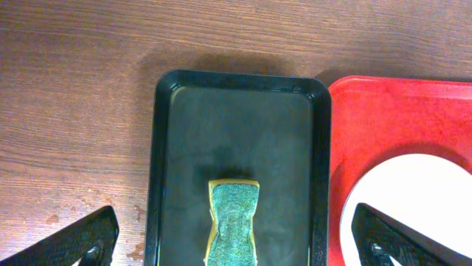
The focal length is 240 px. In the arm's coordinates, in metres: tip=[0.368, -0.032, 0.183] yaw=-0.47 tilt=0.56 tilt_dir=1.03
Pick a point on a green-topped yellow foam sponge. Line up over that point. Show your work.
Green-topped yellow foam sponge: pixel (233, 192)
Spot straight below the gripper: (228, 180)
Gap right in the image ≈ 0.005 m
Gap up in the image ≈ -0.012 m
Image right, in the arm's axes = (cos(yaw), sin(yaw)) = (cos(-0.47), sin(-0.47)) = (0.892, -0.453)
Image up, in the arm's axes = (-sin(yaw), cos(yaw)) = (0.453, 0.892)
Move = gap right * image right + gap up * image up = 0.005 * (0.892, -0.453) + (-0.012) * (0.453, 0.892) = (-0.001, -0.013) m
Goal = tip + move = (0.368, -0.032) + (-0.001, -0.013) = (0.367, -0.045) m
Length of the move = sqrt((-0.001)^2 + (-0.013)^2) = 0.013 m
Lined up already (within 0.02 m)? 0.013 < 0.02, so yes
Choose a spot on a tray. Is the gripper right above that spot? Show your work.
Tray: pixel (241, 124)
Spot straight below the gripper: (228, 180)
Gap right in the image ≈ 0.014 m
Gap up in the image ≈ 0.064 m
Image right, in the arm's axes = (cos(yaw), sin(yaw)) = (cos(-0.47), sin(-0.47)) = (0.892, -0.453)
Image up, in the arm's axes = (-sin(yaw), cos(yaw)) = (0.453, 0.892)
Move = gap right * image right + gap up * image up = 0.014 * (0.892, -0.453) + 0.064 * (0.453, 0.892) = (0.041, 0.051) m
Goal = tip + move = (0.368, -0.032) + (0.041, 0.051) = (0.409, 0.019) m
Length of the move = sqrt(0.041^2 + 0.051^2) = 0.065 m
Lined up (within 0.02 m)? 0.065 >= 0.02, so no
